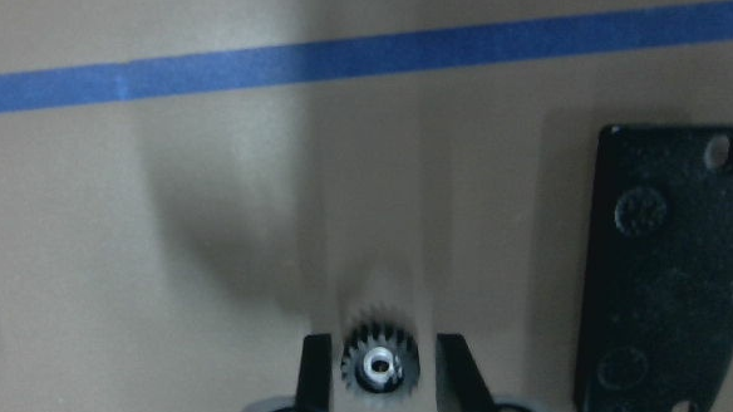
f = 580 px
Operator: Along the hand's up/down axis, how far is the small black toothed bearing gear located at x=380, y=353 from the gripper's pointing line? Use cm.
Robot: up 0.4
